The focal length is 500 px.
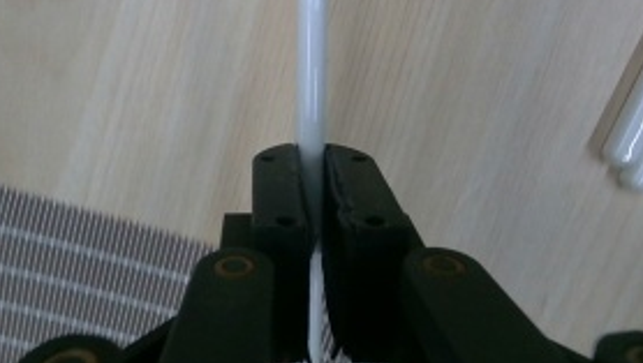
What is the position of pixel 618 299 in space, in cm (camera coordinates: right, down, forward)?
(9.1, 3.6, 16.6)

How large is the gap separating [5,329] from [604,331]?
191mm

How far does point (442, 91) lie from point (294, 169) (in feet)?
0.238

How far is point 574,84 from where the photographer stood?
150 millimetres

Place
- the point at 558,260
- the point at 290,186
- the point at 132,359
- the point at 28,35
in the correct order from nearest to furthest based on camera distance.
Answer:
the point at 132,359
the point at 290,186
the point at 28,35
the point at 558,260

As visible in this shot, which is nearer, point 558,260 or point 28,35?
point 28,35

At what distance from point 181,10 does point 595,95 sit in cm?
12.2

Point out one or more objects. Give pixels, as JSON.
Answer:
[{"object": "single white straw", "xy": [313, 17]}]

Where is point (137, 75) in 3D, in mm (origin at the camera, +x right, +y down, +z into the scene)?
(-54, -31, 141)

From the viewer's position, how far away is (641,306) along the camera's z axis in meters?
0.167

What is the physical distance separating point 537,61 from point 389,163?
5.1 cm

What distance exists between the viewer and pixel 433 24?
0.143 metres

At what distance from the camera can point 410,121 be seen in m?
0.149

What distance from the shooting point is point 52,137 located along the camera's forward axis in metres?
0.143

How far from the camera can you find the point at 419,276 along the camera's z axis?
0.071m

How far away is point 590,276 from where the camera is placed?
163 mm

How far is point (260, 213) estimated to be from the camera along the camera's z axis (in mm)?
78
